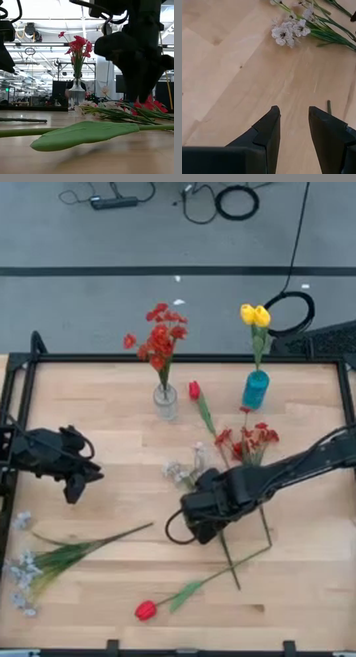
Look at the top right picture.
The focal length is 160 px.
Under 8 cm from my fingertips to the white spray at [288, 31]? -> no
